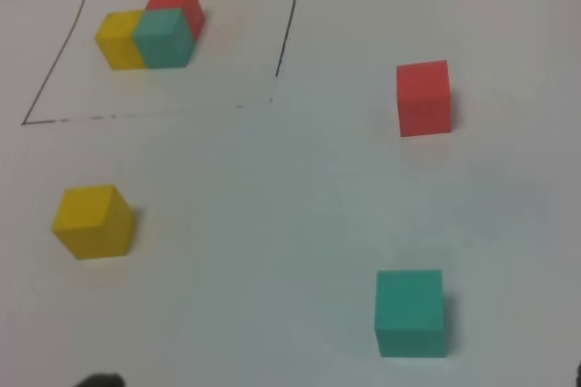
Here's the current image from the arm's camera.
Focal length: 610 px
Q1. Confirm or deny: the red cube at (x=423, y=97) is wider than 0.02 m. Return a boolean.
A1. true

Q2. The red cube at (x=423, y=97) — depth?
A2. around 0.465 m

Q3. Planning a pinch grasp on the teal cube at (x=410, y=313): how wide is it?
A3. around 0.040 m

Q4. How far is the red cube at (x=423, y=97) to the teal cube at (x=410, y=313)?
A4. around 0.187 m

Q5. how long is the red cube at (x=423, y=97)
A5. around 0.056 m

